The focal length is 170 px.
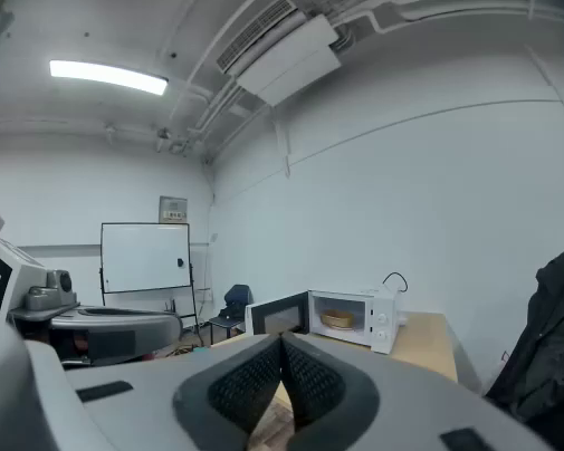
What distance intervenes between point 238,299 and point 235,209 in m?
1.183

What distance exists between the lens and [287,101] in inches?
71.88

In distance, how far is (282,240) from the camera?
5.439 ft

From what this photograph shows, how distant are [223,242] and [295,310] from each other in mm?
1901

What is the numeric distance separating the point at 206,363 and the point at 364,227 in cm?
126.5

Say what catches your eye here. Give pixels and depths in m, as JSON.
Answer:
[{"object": "container", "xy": [338, 319], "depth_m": 0.724}]

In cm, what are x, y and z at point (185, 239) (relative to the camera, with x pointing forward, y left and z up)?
(206.1, 126.9, -16.1)

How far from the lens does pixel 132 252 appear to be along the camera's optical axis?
1.609m

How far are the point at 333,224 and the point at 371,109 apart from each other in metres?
1.017

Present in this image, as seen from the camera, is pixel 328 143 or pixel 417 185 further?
pixel 328 143

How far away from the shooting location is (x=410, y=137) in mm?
973

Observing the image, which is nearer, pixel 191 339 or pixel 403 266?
pixel 403 266

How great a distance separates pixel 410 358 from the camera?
1.390 ft

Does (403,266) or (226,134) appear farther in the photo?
(226,134)

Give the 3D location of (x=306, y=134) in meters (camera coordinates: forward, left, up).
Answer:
(1.595, -0.238, 0.909)

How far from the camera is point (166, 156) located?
7.688 ft

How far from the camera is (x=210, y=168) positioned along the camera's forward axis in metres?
2.846

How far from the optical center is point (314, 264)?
1.390m
